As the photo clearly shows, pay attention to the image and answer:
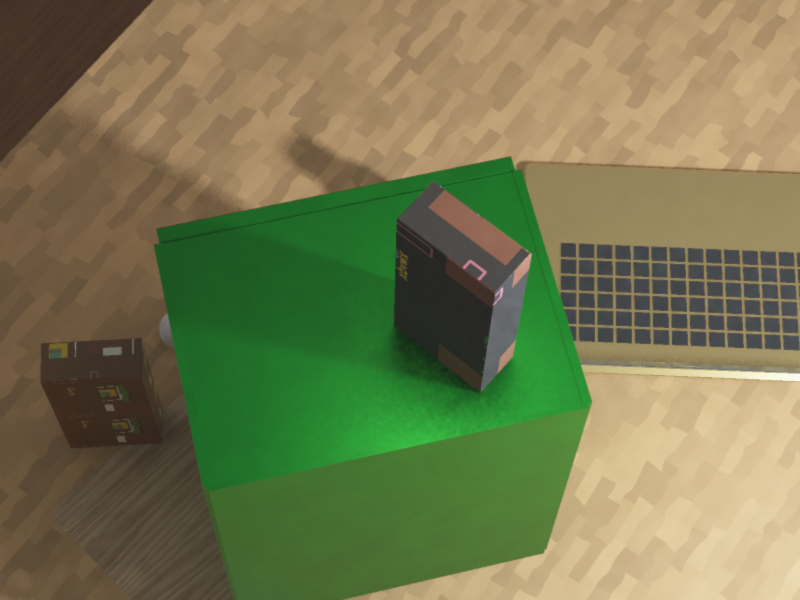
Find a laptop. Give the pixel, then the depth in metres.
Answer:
[675,268], 1.837 metres

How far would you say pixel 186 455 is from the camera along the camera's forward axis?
175.8 cm

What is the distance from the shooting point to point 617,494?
5.735 ft

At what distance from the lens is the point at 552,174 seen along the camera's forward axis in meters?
1.883

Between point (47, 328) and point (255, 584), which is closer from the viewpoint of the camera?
point (255, 584)

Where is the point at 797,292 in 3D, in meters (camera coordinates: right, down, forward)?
(0.412, -0.008, 1.829)

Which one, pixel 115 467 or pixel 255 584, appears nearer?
pixel 255 584

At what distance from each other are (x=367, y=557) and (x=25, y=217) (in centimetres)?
56.0

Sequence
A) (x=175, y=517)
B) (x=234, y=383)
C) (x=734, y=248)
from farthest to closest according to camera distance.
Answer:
1. (x=734, y=248)
2. (x=175, y=517)
3. (x=234, y=383)

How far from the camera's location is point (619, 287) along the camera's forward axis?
182.7 cm

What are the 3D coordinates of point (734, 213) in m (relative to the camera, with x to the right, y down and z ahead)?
(0.354, -0.091, 1.866)

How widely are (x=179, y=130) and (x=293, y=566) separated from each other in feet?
1.862

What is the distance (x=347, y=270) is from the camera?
1408 mm

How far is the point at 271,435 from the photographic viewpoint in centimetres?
134.9

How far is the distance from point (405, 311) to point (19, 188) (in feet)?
2.251

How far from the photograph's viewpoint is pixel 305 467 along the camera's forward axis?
133.8 cm

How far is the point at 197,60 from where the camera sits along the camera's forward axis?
195.0 cm

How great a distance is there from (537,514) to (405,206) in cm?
33.6
